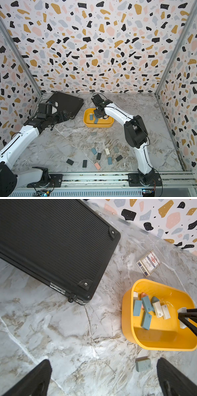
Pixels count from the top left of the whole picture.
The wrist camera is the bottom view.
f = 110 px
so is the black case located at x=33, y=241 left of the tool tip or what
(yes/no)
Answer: yes
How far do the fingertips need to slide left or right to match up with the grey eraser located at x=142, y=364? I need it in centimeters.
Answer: right by 10.4 cm
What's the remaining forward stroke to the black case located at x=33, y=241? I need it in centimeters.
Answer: 16.9 cm
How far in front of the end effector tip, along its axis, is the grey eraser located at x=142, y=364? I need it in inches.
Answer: 5.2 in
